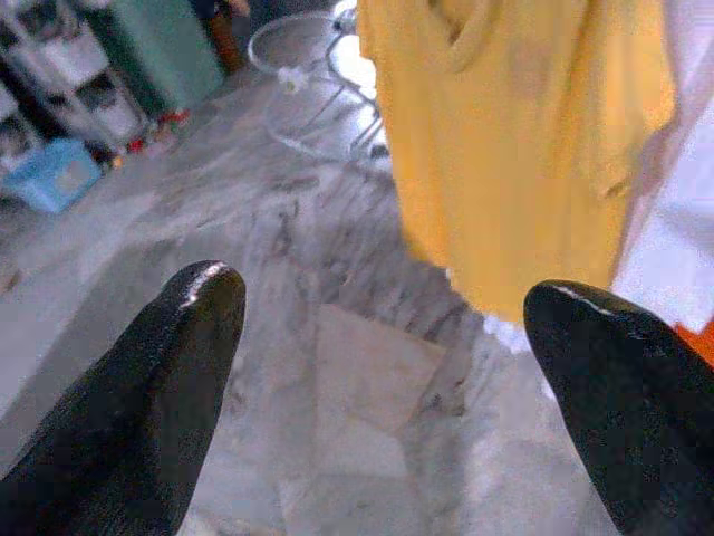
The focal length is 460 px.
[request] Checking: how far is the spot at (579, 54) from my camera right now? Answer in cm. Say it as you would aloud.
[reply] forty-one centimetres
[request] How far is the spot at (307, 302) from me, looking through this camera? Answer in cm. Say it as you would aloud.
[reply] one hundred eight centimetres
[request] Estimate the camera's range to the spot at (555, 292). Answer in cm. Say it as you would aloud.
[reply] nine centimetres
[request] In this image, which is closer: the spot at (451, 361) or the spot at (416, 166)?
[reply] the spot at (416, 166)
